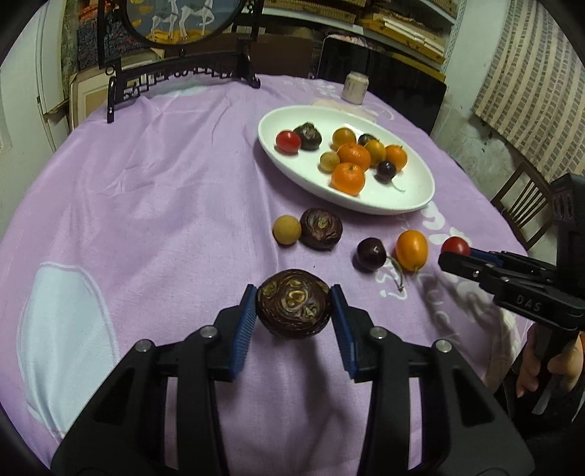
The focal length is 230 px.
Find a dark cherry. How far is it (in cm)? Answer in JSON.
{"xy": [371, 254], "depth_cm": 18.2}
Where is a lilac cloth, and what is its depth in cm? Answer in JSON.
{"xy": [153, 190], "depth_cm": 20.2}
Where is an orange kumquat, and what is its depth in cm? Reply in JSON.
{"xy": [412, 250], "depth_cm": 18.4}
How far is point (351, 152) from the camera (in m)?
0.254
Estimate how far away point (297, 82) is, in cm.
58.7
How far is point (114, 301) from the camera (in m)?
0.123
